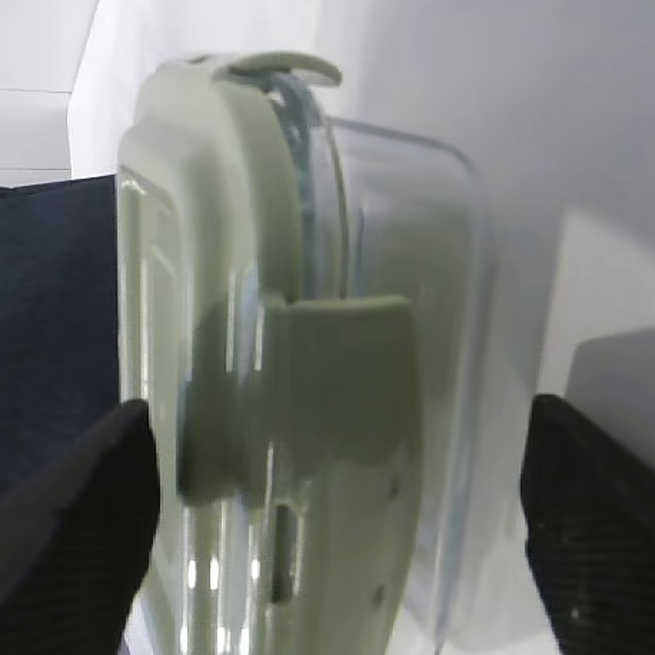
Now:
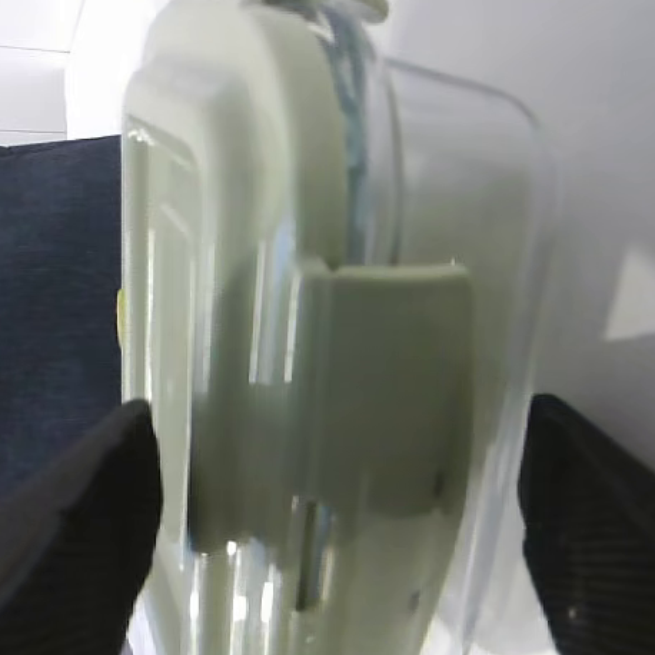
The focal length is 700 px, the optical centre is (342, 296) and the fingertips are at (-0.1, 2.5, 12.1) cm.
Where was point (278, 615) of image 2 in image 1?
[256, 607]
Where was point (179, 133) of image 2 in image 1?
[164, 186]
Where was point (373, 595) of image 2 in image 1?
[342, 589]
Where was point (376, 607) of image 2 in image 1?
[345, 601]
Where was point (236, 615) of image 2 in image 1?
[221, 605]
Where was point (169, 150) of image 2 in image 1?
[157, 200]
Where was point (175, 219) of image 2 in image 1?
[162, 259]
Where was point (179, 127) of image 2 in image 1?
[163, 181]
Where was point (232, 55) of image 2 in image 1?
[204, 122]
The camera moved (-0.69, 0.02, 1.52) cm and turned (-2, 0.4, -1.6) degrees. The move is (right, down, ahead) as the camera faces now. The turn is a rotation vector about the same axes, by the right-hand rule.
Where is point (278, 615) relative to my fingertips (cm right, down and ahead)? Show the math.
Match in image 1: (256, 607)
Lens distortion: small
With the camera's turn undone = (256, 607) rotated by (2, -0.4, 1.6) degrees = (244, 576)
Disparity in y = 576 - 615 = -39 px
Pixels from centre = 576 - 296 = 280 px
Depth = (focal length * move down - pixels from centre * move ahead) / disparity = (700 * 0.02 - 280 * 1.52) / (-39) = (14 - 425.6) / (-39) = -411.6 / (-39) = 10.6 cm
Right of the camera = (x - centre x) * depth / focal length = (278 - 342) * 10.6 / 700 = -1.0 cm
Down from the camera = (y - centre y) * depth / focal length = (615 - 296) * 10.6 / 700 = 4.8 cm
Offset = (right, down, depth) - fingertips = (-1.0, 4.8, 10.6) - (-0.1, 2.5, 12.1) = (-0.9, 2.3, -1.5) cm
Is that point where the fingertips would close? maybe
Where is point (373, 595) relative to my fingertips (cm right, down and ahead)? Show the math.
Match in image 1: (342, 589)
Lens distortion: small
With the camera's turn undone = (342, 589) rotated by (2, -0.4, 1.6) degrees = (329, 561)
Disparity in x = 329 - 373 = -44 px
Pixels from centre = 329 - 342 = -13 px
Depth = (focal length * move right - pixels from centre * move ahead) / disparity = (700 * (-0.69) - (-13) * 1.52) / (-44) = (-483 - (-19.76)) / (-44) = -463.24 / (-44) = 10.5 cm
Right of the camera = (x - centre x) * depth / focal length = (373 - 342) * 10.5 / 700 = 0.5 cm
Down from the camera = (y - centre y) * depth / focal length = (595 - 296) * 10.5 / 700 = 4.5 cm
Offset = (right, down, depth) - fingertips = (0.5, 4.5, 10.5) - (-0.1, 2.5, 12.1) = (0.6, 2.0, -1.6) cm
Is that point where the fingertips would close? maybe
